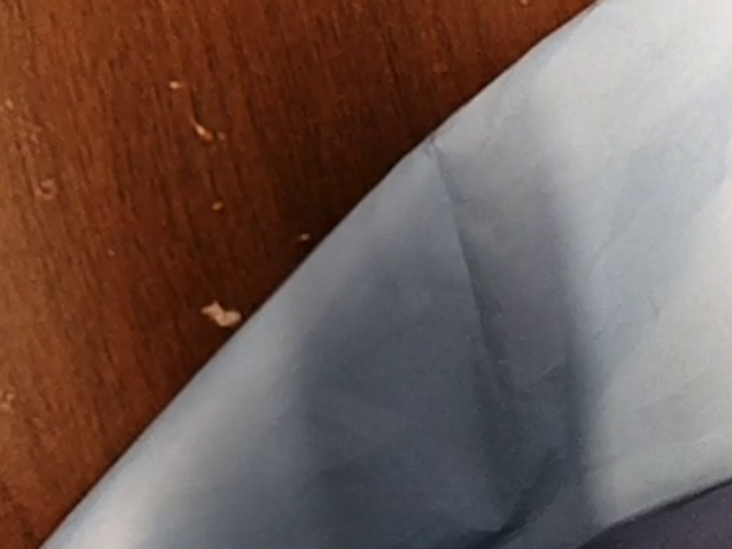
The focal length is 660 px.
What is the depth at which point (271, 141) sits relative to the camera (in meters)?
0.086

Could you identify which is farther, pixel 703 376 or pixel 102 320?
pixel 703 376

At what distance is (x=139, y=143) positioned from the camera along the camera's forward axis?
7.9 centimetres

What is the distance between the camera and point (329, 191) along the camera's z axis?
0.090 m

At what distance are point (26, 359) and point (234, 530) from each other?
0.035 metres

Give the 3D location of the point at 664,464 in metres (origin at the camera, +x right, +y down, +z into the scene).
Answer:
(0.054, 0.034, 0.108)

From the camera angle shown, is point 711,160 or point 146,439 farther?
point 711,160

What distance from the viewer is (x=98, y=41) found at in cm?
7.5

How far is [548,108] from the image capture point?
0.326 feet

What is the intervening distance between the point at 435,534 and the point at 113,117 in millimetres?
74

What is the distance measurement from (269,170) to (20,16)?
39mm

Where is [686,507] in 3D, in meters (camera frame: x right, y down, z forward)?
(0.060, 0.044, 0.109)

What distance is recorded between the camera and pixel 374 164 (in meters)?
0.092

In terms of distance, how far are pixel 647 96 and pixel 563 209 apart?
28mm

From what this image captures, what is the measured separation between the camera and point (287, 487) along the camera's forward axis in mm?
85

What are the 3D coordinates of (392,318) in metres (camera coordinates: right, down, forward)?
(0.004, 0.006, 0.091)

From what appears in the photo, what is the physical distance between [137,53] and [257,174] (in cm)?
2.3

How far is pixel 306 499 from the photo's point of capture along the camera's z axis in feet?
0.284

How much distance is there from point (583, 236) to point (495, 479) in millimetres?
40

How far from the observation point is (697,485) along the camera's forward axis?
111 mm
